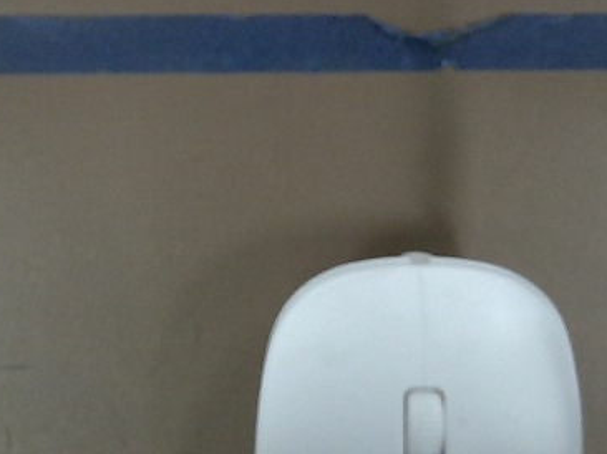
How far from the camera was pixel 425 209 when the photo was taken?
149 millimetres

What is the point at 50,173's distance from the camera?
0.15 m

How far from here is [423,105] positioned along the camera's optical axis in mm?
146

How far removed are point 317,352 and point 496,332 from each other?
31 mm

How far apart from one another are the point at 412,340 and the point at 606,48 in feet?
0.22

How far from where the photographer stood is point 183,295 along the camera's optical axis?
0.15 m

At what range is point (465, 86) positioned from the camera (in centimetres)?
14.5

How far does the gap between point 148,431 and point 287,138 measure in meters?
0.07

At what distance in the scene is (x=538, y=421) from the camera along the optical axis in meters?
0.13

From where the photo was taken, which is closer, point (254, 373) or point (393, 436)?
point (393, 436)

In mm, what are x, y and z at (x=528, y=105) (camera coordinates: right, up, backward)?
(43, 23, -146)

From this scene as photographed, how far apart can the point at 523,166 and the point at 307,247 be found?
0.04m

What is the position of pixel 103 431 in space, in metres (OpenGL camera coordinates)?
(-0.041, -0.042, -0.158)

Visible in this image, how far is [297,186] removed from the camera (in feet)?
0.49

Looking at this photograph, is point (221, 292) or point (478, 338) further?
point (221, 292)

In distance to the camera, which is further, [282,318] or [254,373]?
[254,373]

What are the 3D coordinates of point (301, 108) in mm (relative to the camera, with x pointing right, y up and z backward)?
(0, 22, -145)

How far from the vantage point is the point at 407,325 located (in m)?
0.13

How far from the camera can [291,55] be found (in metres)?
0.14

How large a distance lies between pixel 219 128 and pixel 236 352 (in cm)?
4.4
